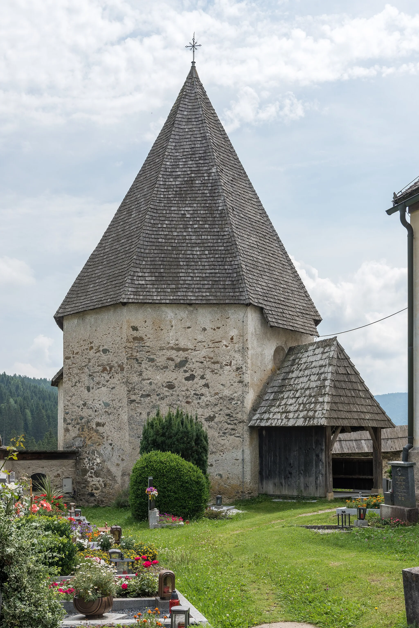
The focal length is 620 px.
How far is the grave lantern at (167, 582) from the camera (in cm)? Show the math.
Opposite edges: (167, 569), (166, 600)
Real size ≈ 37.5 cm
Size in the image = √((167 - 166)² + (600 - 569)²) = 31 px
Depth = focal length × real size / size in the image = 620 × 37.5 / 31 = 750.0 cm
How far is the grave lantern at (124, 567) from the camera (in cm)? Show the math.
Opposite edges: (109, 560), (134, 560)
Real size ≈ 37.0 cm
Size in the image = 134 - 109 = 25 px
Depth = focal length × real size / size in the image = 620 × 37.0 / 25 = 917.6 cm
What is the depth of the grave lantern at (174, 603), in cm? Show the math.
Opposite edges: (174, 590), (170, 613)
Real size ≈ 27.5 cm
Size in the image = √((174 - 170)² + (613 - 590)²) = 23 px
Depth = focal length × real size / size in the image = 620 × 27.5 / 23 = 741.3 cm
